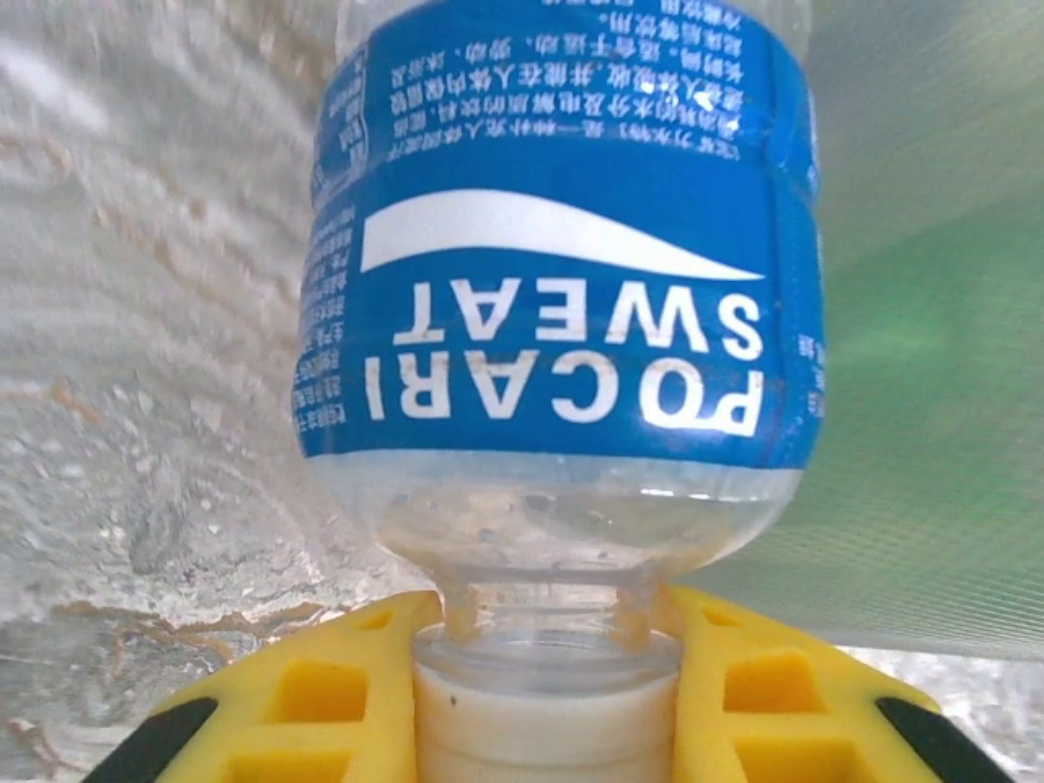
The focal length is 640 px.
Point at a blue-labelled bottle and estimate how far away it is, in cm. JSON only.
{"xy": [560, 382], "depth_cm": 5.8}
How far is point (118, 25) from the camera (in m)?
0.197
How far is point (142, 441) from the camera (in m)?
0.167
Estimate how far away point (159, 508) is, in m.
0.165
